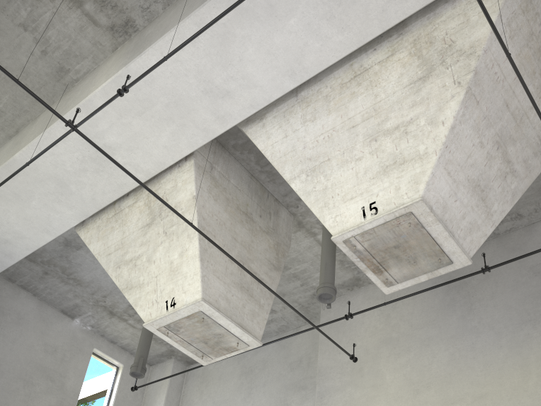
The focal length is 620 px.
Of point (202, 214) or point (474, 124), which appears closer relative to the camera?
point (474, 124)

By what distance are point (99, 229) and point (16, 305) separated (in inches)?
159

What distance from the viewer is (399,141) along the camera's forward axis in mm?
6807

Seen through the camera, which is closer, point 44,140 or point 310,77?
point 310,77

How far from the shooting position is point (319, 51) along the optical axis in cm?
747

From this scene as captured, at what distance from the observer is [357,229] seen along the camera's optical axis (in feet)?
22.0

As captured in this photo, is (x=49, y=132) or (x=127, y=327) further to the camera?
(x=127, y=327)

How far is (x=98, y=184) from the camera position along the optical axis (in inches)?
366

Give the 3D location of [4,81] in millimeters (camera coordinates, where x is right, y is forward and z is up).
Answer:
(-3736, 9133, 1670)

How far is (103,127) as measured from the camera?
855cm

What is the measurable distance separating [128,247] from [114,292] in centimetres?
379

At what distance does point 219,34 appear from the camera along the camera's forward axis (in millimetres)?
7449

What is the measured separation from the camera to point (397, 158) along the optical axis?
674 centimetres

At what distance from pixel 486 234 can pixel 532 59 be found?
1895 millimetres

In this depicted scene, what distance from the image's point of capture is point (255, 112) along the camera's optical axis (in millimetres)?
8148

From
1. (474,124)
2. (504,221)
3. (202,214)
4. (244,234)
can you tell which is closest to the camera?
(474,124)

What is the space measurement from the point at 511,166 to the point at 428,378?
387 centimetres

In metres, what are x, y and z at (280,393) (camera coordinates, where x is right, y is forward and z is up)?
(0.20, 11.87, -3.73)

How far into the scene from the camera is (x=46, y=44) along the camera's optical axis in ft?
28.4

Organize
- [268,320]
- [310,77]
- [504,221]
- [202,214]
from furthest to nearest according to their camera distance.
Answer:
1. [268,320]
2. [504,221]
3. [202,214]
4. [310,77]

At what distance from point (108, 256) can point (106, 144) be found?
66.9 inches

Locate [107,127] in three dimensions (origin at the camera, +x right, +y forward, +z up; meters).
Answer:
(-2.17, 8.54, 0.99)

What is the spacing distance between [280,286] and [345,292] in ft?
4.07
